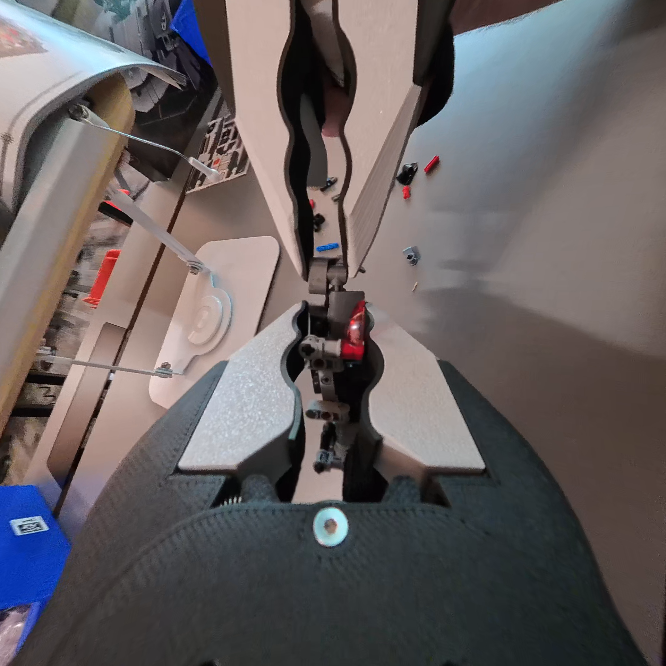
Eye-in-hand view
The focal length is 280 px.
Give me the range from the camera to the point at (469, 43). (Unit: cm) 26.4 centimeters.
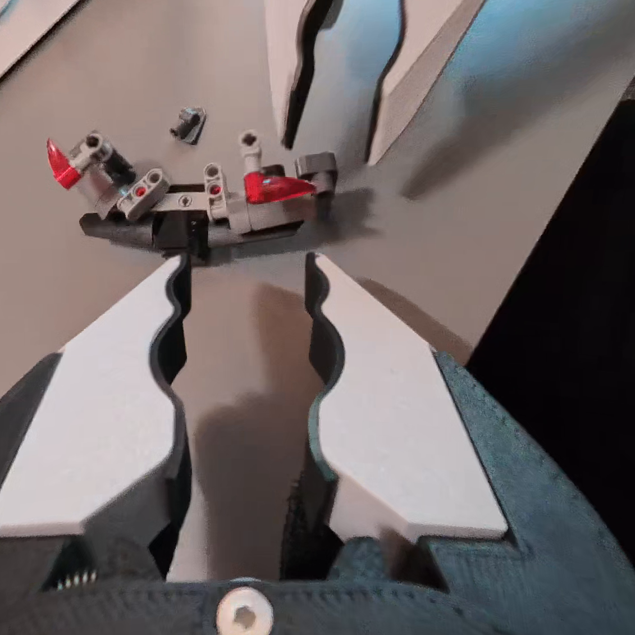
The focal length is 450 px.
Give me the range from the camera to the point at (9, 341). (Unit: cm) 17.9 centimeters.
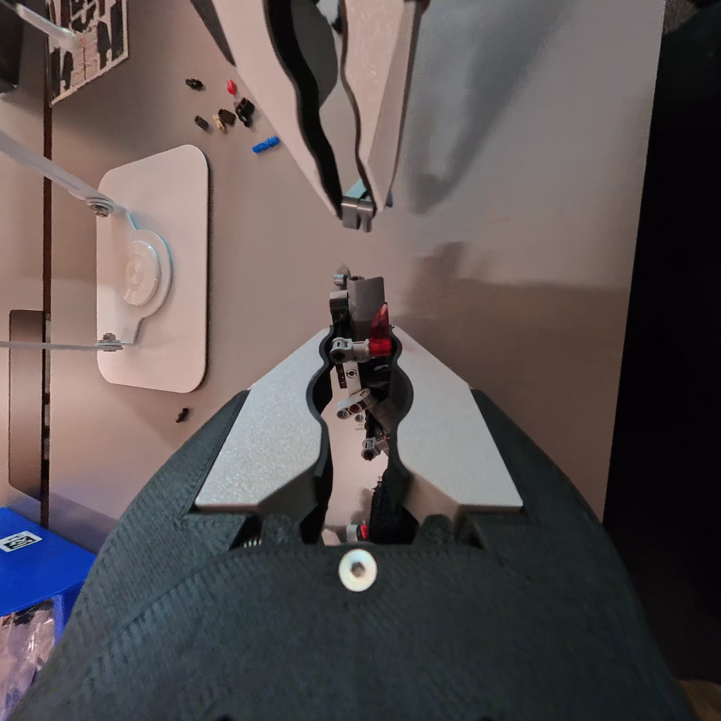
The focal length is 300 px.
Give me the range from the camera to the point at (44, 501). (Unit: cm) 40.7 centimeters.
